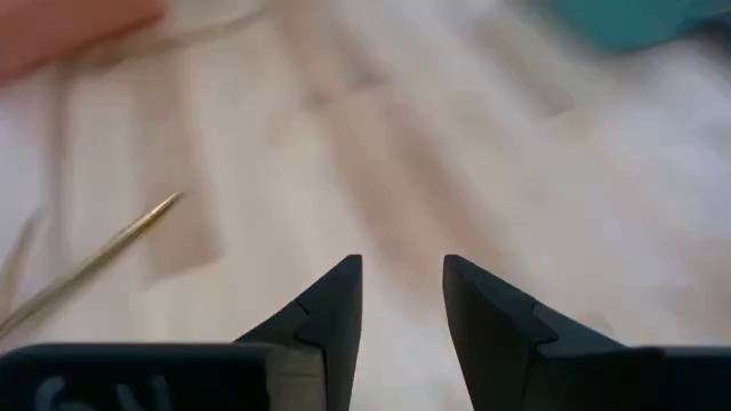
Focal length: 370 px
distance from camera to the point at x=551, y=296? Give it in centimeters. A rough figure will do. Estimated at 23 cm.
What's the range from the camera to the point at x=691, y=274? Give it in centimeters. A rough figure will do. Estimated at 24 cm.
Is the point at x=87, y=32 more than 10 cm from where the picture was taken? Yes
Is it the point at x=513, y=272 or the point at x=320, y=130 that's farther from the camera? My answer is the point at x=320, y=130.
